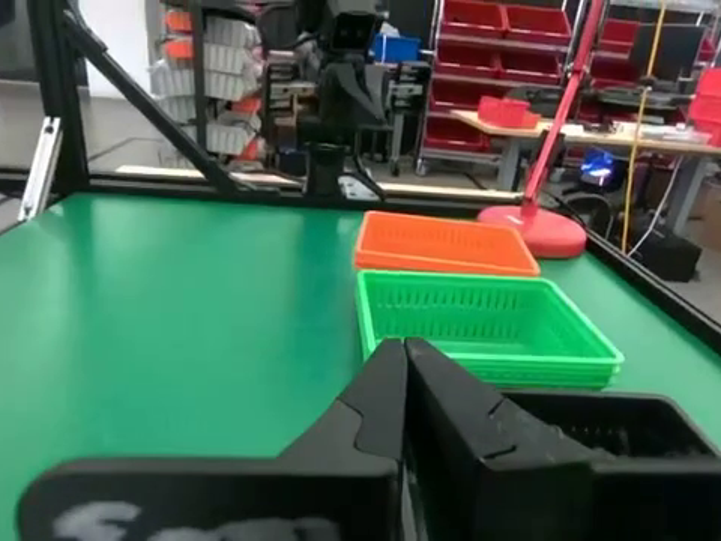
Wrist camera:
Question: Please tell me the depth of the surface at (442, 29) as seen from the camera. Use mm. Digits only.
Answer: 3193

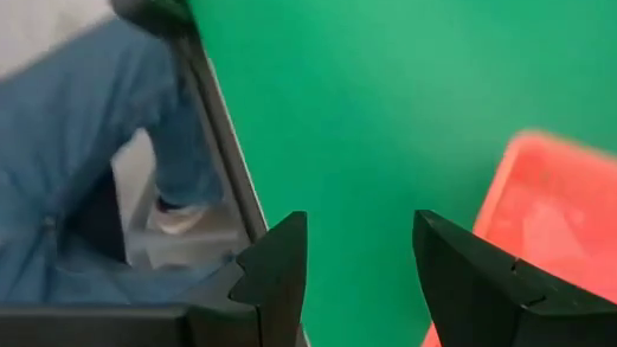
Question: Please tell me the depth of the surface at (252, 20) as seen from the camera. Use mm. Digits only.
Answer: 250

